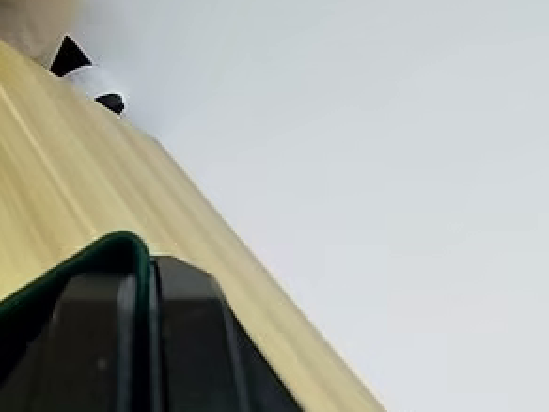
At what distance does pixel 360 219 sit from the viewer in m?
0.864

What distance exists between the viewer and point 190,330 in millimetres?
73

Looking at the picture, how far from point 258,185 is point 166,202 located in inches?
7.54

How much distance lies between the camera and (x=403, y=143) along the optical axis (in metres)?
0.861

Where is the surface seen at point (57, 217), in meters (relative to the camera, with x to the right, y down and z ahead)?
(-0.203, 0.011, 0.512)

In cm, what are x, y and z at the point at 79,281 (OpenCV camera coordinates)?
(-2.9, 1.1, 8.3)

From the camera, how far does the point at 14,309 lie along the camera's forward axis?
10.0 centimetres

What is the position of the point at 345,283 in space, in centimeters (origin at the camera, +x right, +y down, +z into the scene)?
(9.6, 11.1, 85.2)

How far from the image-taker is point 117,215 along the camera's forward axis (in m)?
0.621

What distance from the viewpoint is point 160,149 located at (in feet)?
3.450

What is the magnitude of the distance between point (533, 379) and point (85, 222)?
53.9cm

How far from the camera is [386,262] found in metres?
0.834

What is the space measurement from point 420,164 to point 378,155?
0.058 m

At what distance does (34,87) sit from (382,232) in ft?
1.758

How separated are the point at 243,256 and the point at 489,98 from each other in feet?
1.271

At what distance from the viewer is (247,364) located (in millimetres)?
70

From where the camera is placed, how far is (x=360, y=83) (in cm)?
91.1
